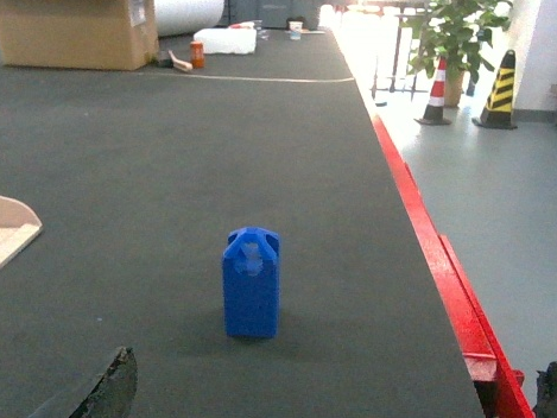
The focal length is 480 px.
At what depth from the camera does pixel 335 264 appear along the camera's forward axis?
1.744ft

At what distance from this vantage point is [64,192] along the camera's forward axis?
0.696 meters

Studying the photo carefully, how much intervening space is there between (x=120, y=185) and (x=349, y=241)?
0.365 metres

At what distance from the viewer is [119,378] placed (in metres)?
0.088

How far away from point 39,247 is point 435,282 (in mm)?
450

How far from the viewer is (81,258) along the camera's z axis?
53.2 cm

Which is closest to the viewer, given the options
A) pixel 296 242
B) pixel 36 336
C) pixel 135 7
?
pixel 36 336

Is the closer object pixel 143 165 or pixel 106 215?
pixel 106 215

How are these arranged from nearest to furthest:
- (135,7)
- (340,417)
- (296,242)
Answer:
(340,417) < (296,242) < (135,7)

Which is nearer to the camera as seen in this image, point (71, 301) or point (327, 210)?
point (71, 301)

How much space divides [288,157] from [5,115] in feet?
2.160

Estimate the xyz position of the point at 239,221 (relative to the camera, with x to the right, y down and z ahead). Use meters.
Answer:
(-0.051, 0.017, 0.624)

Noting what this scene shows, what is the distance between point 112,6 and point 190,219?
1.130m

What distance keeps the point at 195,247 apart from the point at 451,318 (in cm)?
29.2

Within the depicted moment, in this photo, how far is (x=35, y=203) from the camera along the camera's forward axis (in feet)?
2.172

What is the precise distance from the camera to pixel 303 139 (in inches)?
37.77

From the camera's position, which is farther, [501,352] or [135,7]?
[135,7]

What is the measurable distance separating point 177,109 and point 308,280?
2.467 ft

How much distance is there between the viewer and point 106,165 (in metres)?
0.803

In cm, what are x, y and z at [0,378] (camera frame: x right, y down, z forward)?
(-22.0, 13.4, 36.8)

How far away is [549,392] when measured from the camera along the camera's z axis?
0.089 meters

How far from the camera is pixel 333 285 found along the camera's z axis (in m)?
0.492

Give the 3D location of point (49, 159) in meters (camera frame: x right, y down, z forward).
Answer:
(-0.395, -0.084, 0.823)
